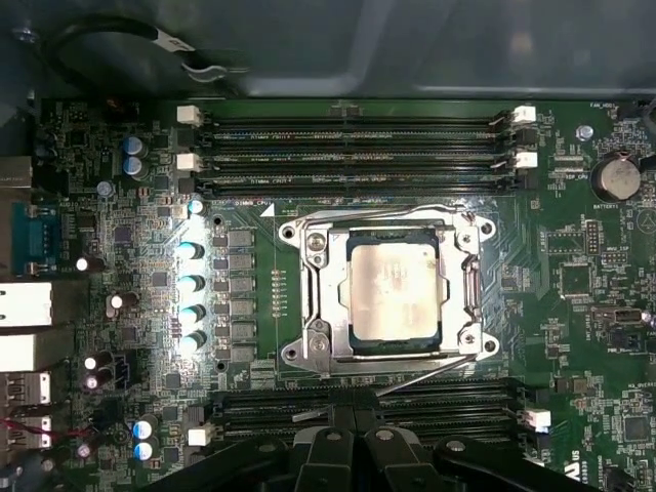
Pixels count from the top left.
<question>What's the depth to the surface at [509, 197]?</question>
<answer>19.9 centimeters.</answer>
<question>What's the depth to the surface at [530, 242]?</question>
<answer>19.9 centimeters.</answer>
<question>What's the depth to the cpu located at [395, 288]?</question>
<answer>18.5 centimeters.</answer>
<question>What's the depth to the surface at [212, 314]?</question>
<answer>18.7 centimeters.</answer>
<question>What's the depth to the surface at [627, 241]?</question>
<answer>20.2 centimeters.</answer>
<question>What's the depth to the surface at [207, 231]?</question>
<answer>18.8 centimeters.</answer>
